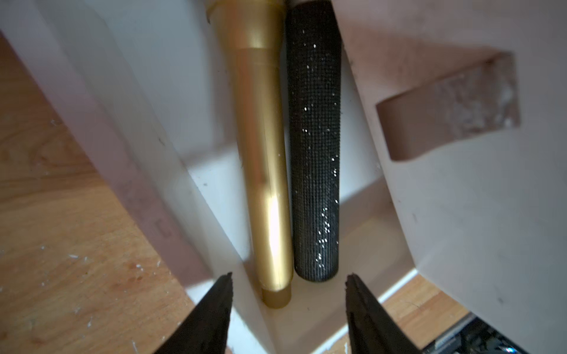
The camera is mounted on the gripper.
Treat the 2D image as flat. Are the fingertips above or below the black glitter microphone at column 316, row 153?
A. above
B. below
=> B.
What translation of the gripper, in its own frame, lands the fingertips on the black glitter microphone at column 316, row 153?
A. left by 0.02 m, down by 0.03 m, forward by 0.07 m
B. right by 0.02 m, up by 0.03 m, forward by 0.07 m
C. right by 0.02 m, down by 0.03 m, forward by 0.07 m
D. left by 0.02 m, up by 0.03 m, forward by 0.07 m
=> B.
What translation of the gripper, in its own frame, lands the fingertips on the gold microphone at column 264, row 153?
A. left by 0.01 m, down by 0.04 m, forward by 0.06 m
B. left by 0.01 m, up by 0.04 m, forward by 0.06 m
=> B.
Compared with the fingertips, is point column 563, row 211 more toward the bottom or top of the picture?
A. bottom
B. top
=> B.
